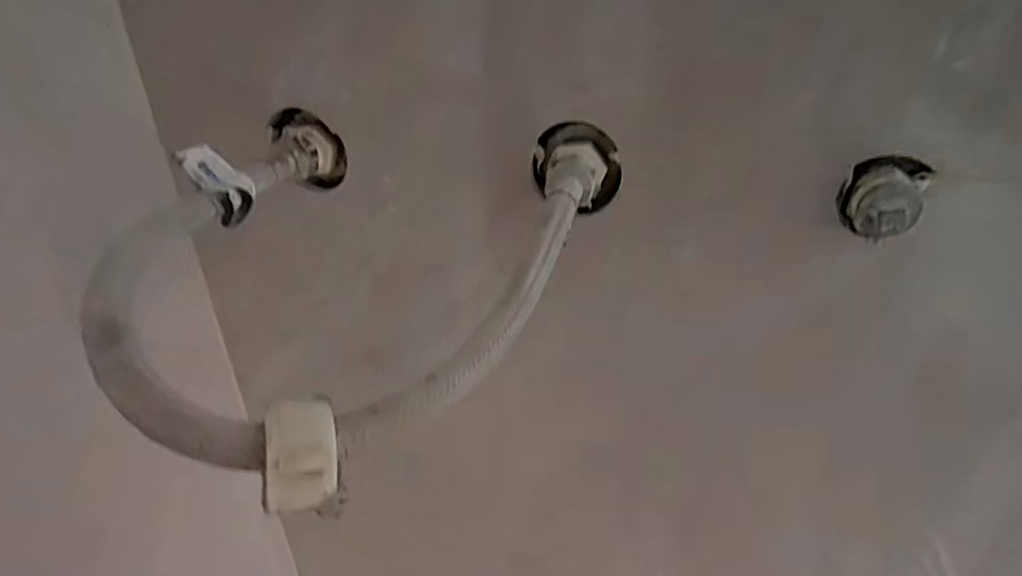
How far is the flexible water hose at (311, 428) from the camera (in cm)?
24.5
